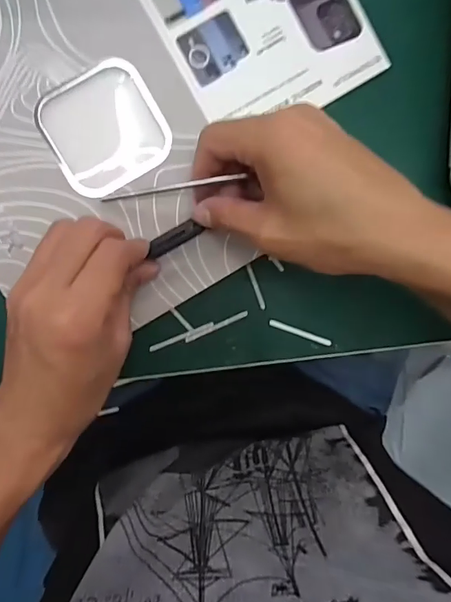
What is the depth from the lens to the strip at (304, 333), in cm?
28.5
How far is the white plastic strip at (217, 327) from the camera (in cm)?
27.9
